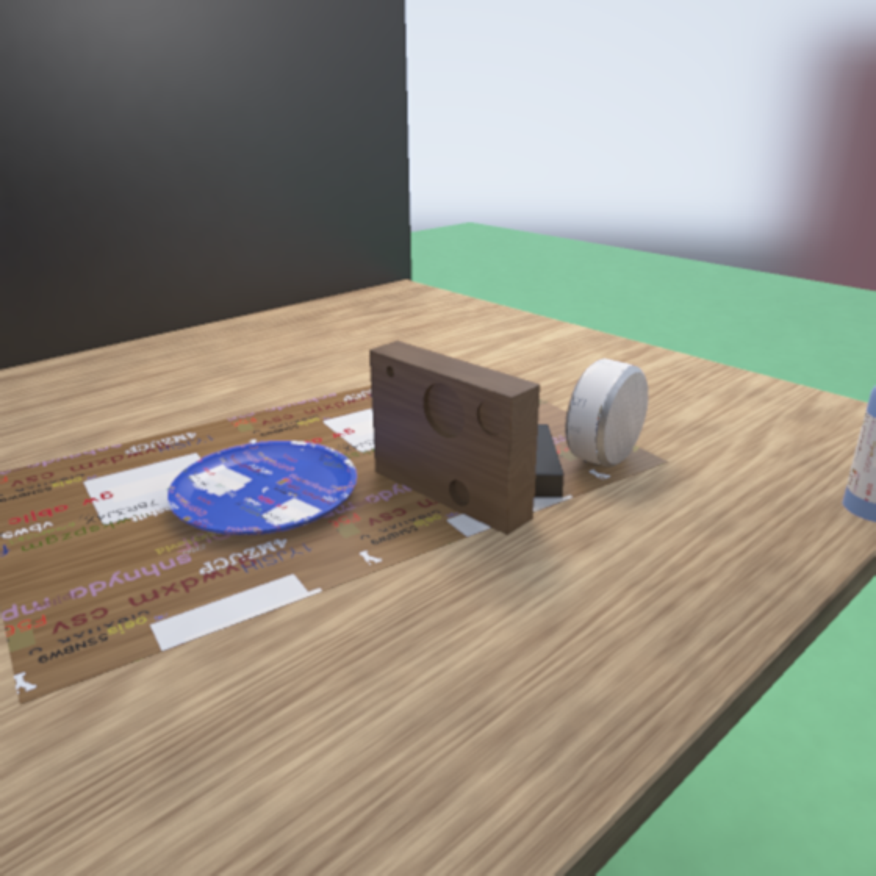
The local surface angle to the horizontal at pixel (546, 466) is 2°.
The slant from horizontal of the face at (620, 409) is 90°.
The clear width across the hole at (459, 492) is 21 mm.
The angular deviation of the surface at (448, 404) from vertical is 1°.
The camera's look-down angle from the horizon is 26°.
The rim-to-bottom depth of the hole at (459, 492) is 8 mm.
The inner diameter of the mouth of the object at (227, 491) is 134 mm.
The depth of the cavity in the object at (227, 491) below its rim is 9 mm.
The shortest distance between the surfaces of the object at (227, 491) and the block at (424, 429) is 18 mm.
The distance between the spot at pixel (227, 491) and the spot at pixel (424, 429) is 164 mm.
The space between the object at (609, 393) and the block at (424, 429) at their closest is 74 mm.
